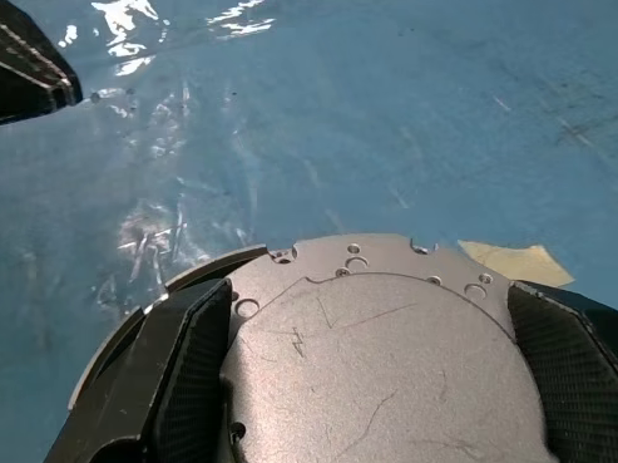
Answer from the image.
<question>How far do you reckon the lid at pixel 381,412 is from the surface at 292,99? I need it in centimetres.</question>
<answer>19.5</answer>
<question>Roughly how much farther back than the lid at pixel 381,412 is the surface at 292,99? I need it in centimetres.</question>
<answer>16.9</answer>
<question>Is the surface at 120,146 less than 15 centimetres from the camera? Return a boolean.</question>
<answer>false</answer>
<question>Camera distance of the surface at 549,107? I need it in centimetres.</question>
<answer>23.2</answer>
